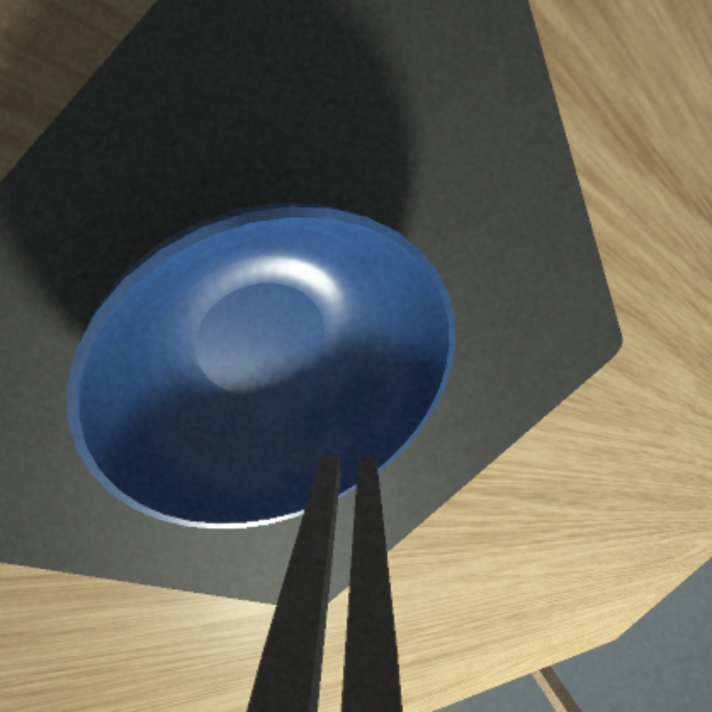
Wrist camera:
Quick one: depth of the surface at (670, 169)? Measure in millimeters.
~269 mm
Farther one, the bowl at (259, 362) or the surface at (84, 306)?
The bowl at (259, 362)
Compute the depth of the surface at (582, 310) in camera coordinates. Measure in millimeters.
~307 mm
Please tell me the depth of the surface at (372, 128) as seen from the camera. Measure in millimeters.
~189 mm
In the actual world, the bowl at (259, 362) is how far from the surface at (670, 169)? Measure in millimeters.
~254 mm
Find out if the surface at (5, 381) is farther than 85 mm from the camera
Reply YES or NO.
YES
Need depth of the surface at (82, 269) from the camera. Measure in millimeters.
~174 mm
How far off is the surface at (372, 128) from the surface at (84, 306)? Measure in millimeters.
~127 mm
